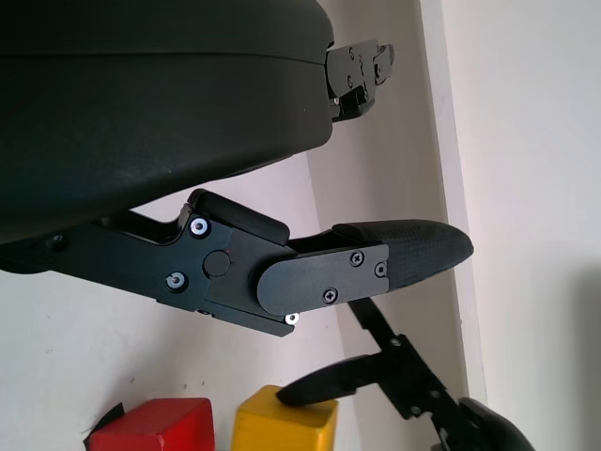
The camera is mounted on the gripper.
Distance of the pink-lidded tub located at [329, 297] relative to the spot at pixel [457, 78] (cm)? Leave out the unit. no pink-lidded tub visible
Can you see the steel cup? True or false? false
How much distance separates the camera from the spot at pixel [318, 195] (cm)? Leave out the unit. 50.4
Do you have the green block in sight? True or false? false
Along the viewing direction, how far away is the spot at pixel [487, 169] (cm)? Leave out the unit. 45.3
